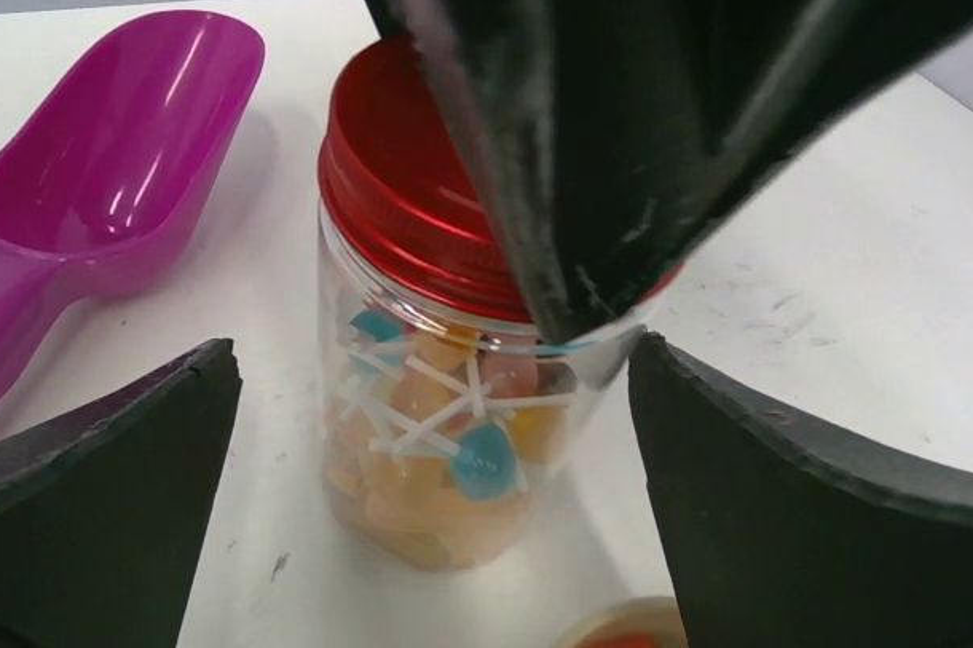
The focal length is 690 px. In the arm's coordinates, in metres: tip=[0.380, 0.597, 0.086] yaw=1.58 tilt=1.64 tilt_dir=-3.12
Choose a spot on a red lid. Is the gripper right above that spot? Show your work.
Red lid: at (396, 192)
Going straight down, the gripper lands at: (404, 488)
Gap right in the image ~ -0.012 m
Gap up in the image ~ -0.020 m (as if seen from straight overhead; perspective puts the point's pixel above the landing spot)
Image right, in the arm's axes = (cos(yaw), sin(yaw)) = (cos(1.58), sin(1.58)) = (-0.009, 1.000)
Image up, in the arm's axes = (-sin(yaw), cos(yaw)) = (-1.000, -0.009)
Move = gap right * image right + gap up * image up = -0.012 * (-0.009, 1.000) + (-0.020) * (-1.000, -0.009) = (0.020, -0.012) m
Target = tip + move = (0.380, 0.597) + (0.020, -0.012) = (0.400, 0.585) m
Length of the move = sqrt(0.020**2 + (-0.012)**2) = 0.023 m
Lined up (within 0.02 m)? 0.023 >= 0.02, so no
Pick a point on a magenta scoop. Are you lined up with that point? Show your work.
Magenta scoop: at (91, 192)
Going straight down, the gripper lands at: (404, 488)
Gap right in the image ~ -0.109 m
Gap up in the image ~ 0.084 m
Image right, in the arm's axes = (cos(yaw), sin(yaw)) = (cos(1.58), sin(1.58)) = (-0.009, 1.000)
Image up, in the arm's axes = (-sin(yaw), cos(yaw)) = (-1.000, -0.009)
Move = gap right * image right + gap up * image up = -0.109 * (-0.009, 1.000) + 0.084 * (-1.000, -0.009) = (-0.083, -0.110) m
Target = tip + move = (0.380, 0.597) + (-0.083, -0.110) = (0.297, 0.487) m
Length of the move = sqrt((-0.083)**2 + (-0.110)**2) = 0.138 m
Lined up (within 0.02 m)? 0.138 >= 0.02, so no
